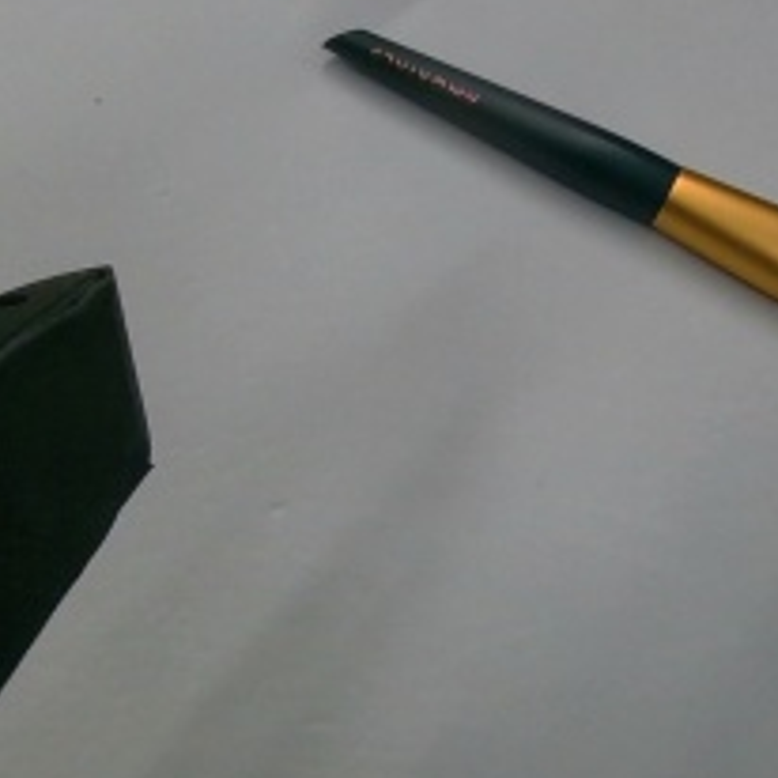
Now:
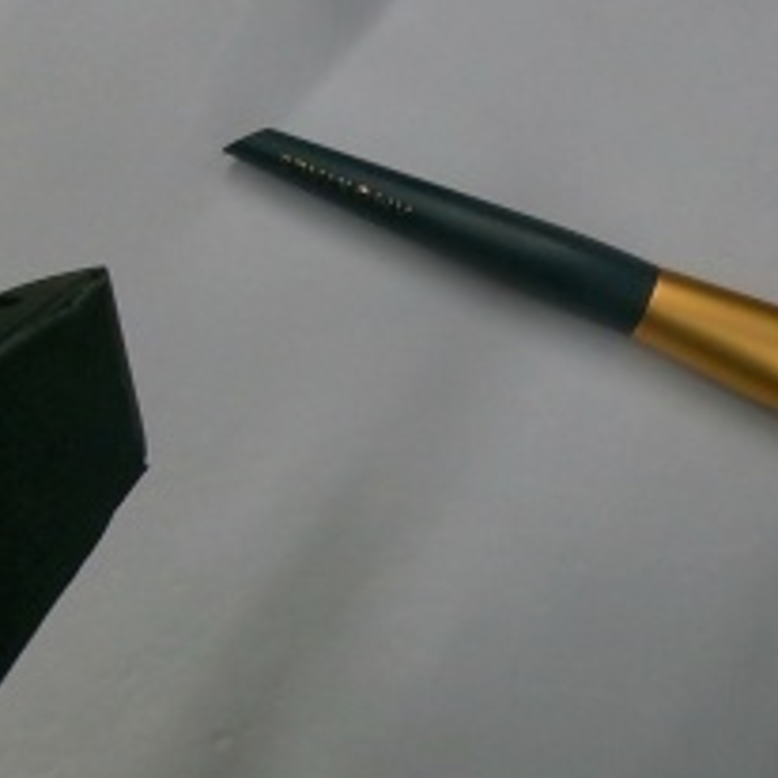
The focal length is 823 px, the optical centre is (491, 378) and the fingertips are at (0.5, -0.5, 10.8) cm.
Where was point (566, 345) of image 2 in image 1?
[596, 232]
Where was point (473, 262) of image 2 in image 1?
[525, 151]
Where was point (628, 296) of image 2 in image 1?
[652, 188]
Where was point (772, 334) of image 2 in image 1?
[772, 228]
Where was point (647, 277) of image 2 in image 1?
[669, 173]
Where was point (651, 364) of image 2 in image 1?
[668, 251]
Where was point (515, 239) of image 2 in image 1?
[562, 134]
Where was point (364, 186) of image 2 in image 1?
[440, 78]
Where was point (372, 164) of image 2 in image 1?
[447, 65]
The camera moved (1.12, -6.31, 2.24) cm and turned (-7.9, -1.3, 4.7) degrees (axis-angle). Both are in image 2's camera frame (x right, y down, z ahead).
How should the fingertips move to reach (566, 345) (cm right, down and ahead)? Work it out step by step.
In image 1: (596, 232)
Lens distortion: small
Without the rotation = (596, 232) rotated by (7.9, 1.3, -4.7) degrees = (602, 101)
Shift in y = 101 - 345 = -244 px
Pixels from centre = 101 - 378 = -277 px
Depth = (focal length × move down - pixels from centre × move ahead) / shift = (823 × (-6.31) - (-277) × 2.24) / (-244) = (-5193.13 - (-620.48)) / (-244) = -4572.65 / (-244) = 18.7 cm
Right of the camera = (x - centre x) × depth / focal length = (566 - 491) × 18.7 / 823 = 1.7 cm
Down from the camera = (y - centre y) × depth / focal length = (345 - 378) × 18.7 / 823 = -0.7 cm
From the fingertips = (right, down, depth) - fingertips = (1.7, -0.7, 18.7) - (0.5, -0.5, 10.8) = (1.2, -0.2, 7.9) cm
Would closing now pinch that exact spot? no
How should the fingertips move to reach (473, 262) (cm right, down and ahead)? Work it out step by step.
In image 1: (525, 151)
Lens distortion: small
Without the rotation = (525, 151) rotated by (7.9, 1.3, -4.7) degrees = (521, 20)
Shift in y = 20 - 262 = -242 px
Pixels from centre = 20 - 378 = -358 px
Depth = (focal length × move down - pixels from centre × move ahead) / shift = (823 × (-6.31) - (-358) × 2.24) / (-242) = (-5193.13 - (-801.92)) / (-242) = -4391.21 / (-242) = 18.1 cm
Right of the camera = (x - centre x) × depth / focal length = (473 - 491) × 18.1 / 823 = -0.4 cm
Down from the camera = (y - centre y) × depth / focal length = (262 - 378) × 18.1 / 823 = -2.6 cm
From the fingertips = (right, down, depth) - fingertips = (-0.4, -2.6, 18.1) - (0.5, -0.5, 10.8) = (-0.9, -2.1, 7.3) cm
Would closing now pinch that exact spot? no
